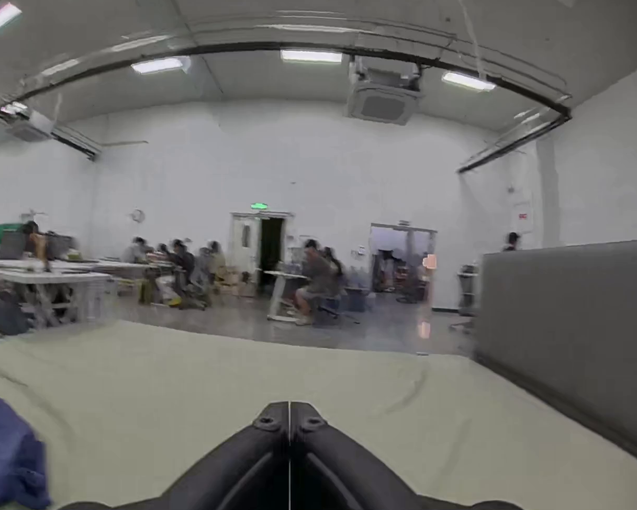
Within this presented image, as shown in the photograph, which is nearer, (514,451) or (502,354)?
(514,451)

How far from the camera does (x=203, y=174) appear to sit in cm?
715.0

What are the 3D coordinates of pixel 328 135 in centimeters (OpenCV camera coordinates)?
(31.3, -307.9, 734.4)

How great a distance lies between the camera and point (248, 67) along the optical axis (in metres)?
5.898

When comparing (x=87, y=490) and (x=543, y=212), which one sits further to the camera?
(x=543, y=212)

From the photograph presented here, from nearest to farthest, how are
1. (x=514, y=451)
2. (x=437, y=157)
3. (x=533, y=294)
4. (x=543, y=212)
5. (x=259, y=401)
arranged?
(x=514, y=451), (x=259, y=401), (x=533, y=294), (x=543, y=212), (x=437, y=157)

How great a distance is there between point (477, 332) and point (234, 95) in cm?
800.0

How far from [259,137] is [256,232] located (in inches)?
99.08

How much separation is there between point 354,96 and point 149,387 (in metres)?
4.228

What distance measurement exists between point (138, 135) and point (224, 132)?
267.3cm

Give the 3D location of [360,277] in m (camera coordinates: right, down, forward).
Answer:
(0.963, 0.507, 6.677)

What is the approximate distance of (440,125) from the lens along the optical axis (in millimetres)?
7482

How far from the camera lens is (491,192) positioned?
7454 mm

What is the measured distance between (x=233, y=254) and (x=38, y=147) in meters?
8.607

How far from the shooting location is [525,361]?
88.7cm

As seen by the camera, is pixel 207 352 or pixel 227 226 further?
pixel 227 226

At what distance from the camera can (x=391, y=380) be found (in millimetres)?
957

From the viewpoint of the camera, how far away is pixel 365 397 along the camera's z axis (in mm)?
812

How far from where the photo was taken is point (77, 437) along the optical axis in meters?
0.366

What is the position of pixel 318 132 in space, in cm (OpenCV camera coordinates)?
(4.7, -318.4, 733.6)

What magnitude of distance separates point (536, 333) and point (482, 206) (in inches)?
304.90

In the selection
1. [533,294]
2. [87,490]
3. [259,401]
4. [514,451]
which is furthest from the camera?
[533,294]

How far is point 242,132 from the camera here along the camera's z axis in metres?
7.244
